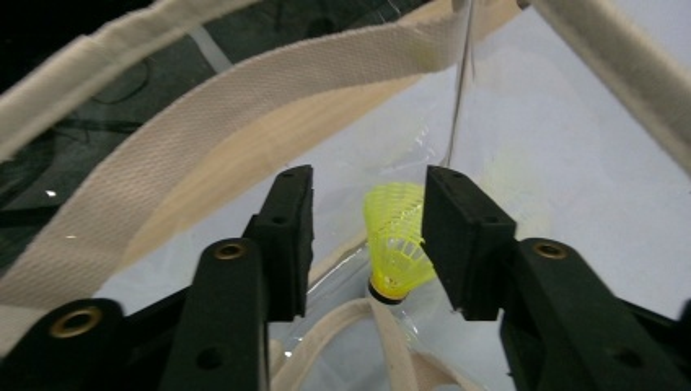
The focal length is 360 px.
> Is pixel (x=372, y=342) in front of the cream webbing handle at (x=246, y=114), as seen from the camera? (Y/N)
N
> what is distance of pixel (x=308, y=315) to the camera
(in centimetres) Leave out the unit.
24.0
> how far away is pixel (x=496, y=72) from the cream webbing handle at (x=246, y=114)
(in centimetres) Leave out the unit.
26.6
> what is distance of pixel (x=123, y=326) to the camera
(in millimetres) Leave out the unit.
62
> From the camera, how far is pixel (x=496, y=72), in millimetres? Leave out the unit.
327
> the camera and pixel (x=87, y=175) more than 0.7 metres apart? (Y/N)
Y
